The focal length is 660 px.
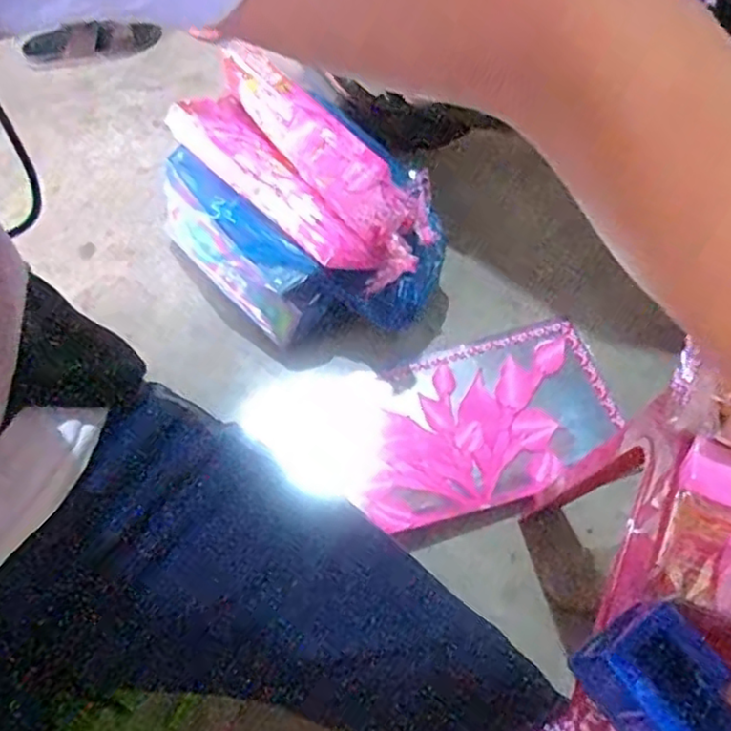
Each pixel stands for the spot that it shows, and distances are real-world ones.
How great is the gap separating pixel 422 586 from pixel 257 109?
2.312 ft

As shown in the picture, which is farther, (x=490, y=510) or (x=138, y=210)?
(x=138, y=210)

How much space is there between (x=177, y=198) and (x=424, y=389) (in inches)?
19.62

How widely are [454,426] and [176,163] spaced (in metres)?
0.586

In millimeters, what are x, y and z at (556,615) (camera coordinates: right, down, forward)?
(242, 315, 828)

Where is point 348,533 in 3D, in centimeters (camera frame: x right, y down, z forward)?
(-1.5, 14.9, 58.0)

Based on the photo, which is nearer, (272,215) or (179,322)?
(272,215)

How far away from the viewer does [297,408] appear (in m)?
0.984

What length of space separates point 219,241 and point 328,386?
275 mm

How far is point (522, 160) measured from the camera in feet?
3.330

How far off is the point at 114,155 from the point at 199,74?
0.266m

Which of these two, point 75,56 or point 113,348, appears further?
point 75,56

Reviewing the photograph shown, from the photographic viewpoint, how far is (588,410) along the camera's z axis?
97.5cm

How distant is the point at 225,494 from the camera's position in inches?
22.18

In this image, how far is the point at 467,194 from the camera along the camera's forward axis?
1.089 meters

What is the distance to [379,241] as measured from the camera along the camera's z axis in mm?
854

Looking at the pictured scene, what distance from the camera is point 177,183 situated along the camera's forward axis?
1036mm

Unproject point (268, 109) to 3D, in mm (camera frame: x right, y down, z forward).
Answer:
(-137, -364, 931)

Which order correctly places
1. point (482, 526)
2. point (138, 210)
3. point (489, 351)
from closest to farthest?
point (482, 526) < point (489, 351) < point (138, 210)

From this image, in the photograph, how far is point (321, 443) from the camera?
37.58 inches

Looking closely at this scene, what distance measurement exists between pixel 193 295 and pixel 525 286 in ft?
1.798

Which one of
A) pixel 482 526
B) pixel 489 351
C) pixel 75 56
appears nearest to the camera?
pixel 482 526

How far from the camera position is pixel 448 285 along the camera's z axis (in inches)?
43.97
